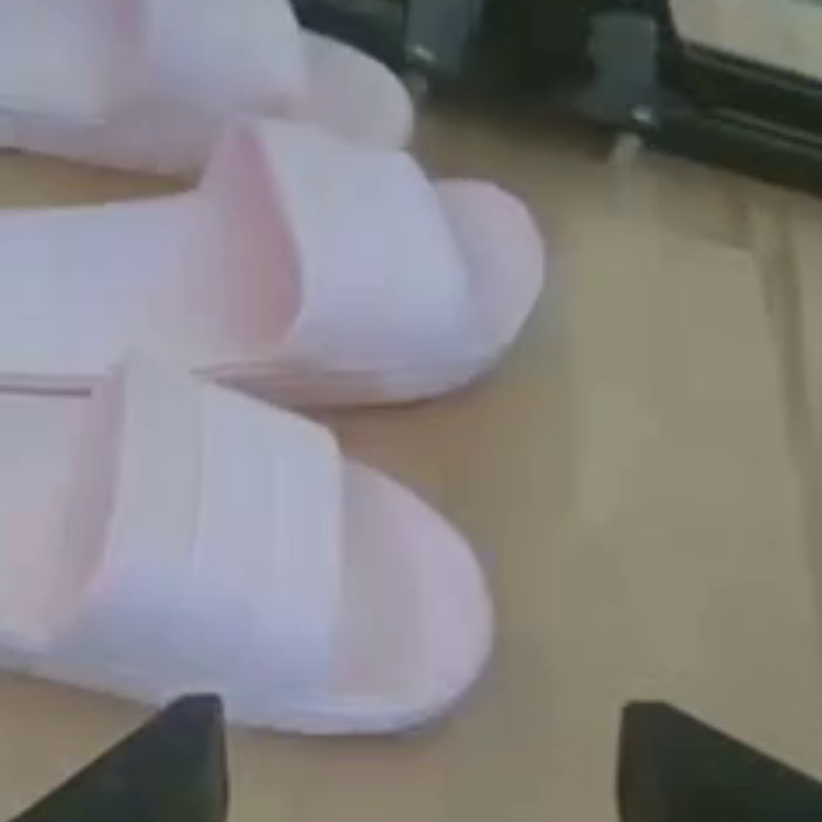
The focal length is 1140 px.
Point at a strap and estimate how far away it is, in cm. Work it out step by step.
Position in the image: (215, 585)
Edges: (103, 523), (342, 556)
Span in pixels = sqrt((342 - 103)^2 + (556 - 523)^2) = 241 px
Physical span ≈ 6.9 cm
Depth = focal length * physical span / span in pixels = 1140 * 6.9 / 241 = 32.6 cm
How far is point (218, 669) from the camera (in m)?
0.31
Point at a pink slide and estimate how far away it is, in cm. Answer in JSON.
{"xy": [131, 543], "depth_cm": 30.0}
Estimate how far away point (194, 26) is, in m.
0.43
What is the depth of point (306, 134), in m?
0.41
